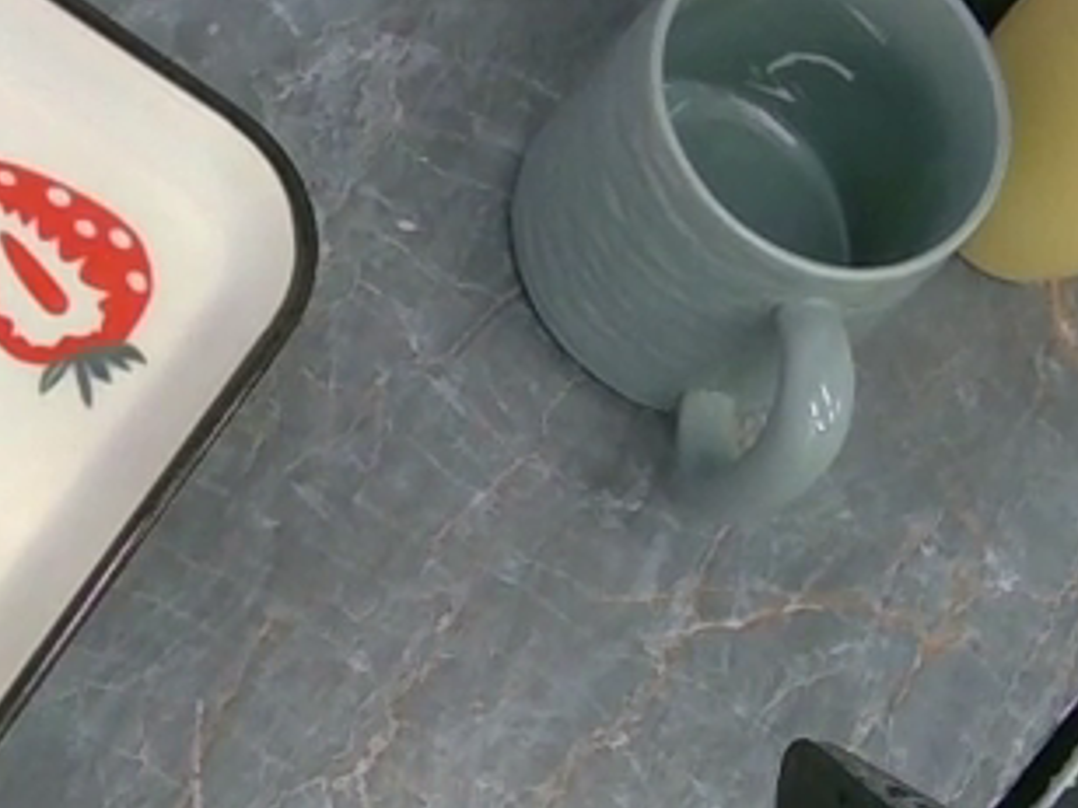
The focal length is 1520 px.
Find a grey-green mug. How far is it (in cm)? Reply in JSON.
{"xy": [817, 180], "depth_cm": 41.2}
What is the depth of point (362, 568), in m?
0.386
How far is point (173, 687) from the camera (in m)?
0.370
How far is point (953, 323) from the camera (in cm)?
43.7
